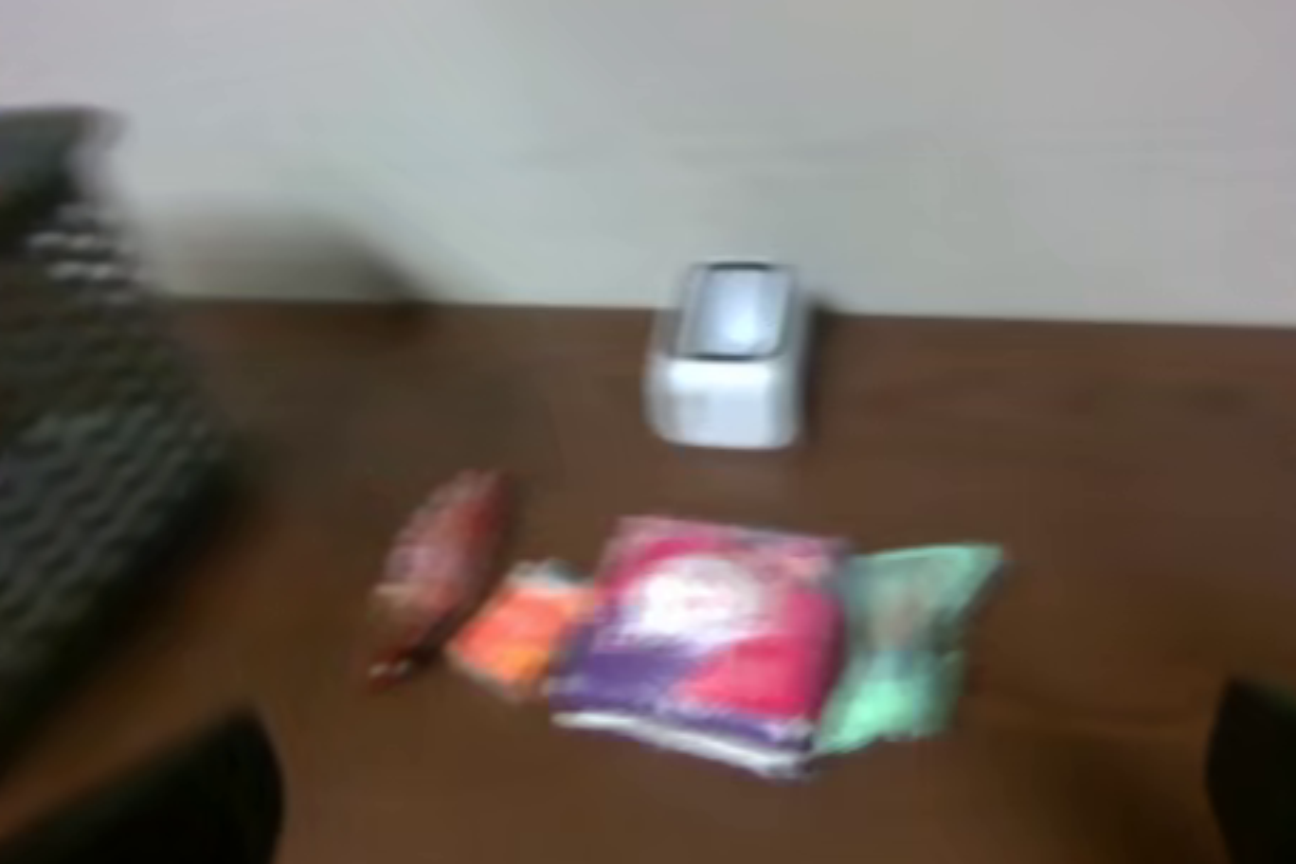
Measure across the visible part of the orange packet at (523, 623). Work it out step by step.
True size ≈ 7.7 cm
Endpoints: (483, 680), (562, 569)
Size in the image = √((562 − 483)² + (680 − 569)²) = 136 px
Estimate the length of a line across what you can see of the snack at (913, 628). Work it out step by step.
True size ≈ 10.3 cm
Endpoints: (895, 738), (926, 550)
Size in the image = √((926 − 895)² + (738 − 550)²) = 191 px
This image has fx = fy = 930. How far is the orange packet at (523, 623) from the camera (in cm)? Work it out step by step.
Distance = focal length × true size ÷ size in the image = 930 × 7.7 ÷ 136 = 52.7 cm
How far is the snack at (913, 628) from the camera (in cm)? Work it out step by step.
Distance = focal length × true size ÷ size in the image = 930 × 10.3 ÷ 191 = 50.2 cm
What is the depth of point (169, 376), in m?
0.635
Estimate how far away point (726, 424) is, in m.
0.642
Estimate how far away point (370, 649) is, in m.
0.580
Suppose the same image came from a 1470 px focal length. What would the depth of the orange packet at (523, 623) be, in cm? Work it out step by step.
Distance = focal length × true size ÷ size in the image = 1470 × 7.7 ÷ 136 = 83.2 cm
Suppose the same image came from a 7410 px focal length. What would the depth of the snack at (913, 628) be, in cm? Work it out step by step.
Distance = focal length × true size ÷ size in the image = 7410 × 10.3 ÷ 191 = 399.6 cm
